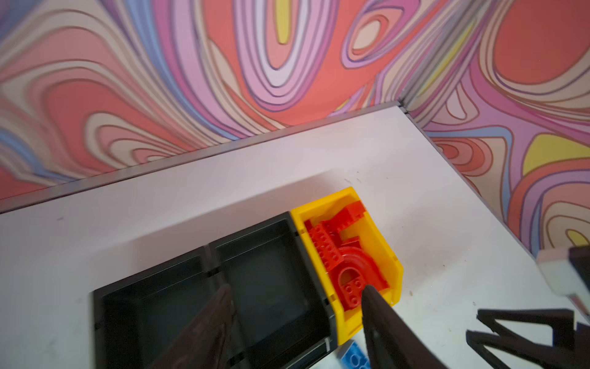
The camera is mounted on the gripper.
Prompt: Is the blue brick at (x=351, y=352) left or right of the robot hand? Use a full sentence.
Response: The blue brick at (x=351, y=352) lies to the gripper's right.

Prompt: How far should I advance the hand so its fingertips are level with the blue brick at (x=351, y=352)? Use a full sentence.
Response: The along-axis distance from the fingertips to the blue brick at (x=351, y=352) works out to 9.6 cm.

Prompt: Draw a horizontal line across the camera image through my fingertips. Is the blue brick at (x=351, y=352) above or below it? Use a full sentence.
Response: The blue brick at (x=351, y=352) appears below the fingertips in the camera image.

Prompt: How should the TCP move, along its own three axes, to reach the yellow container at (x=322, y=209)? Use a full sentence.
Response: Measured from the fingertips in the gripper's own frame, the yellow container at (x=322, y=209) lies 4.7 cm right, 10.5 cm down and 22.5 cm forward.

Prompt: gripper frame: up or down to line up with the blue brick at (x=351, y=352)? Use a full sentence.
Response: For pointing at the blue brick at (x=351, y=352), the required vertical shift in the gripper's own frame is down.

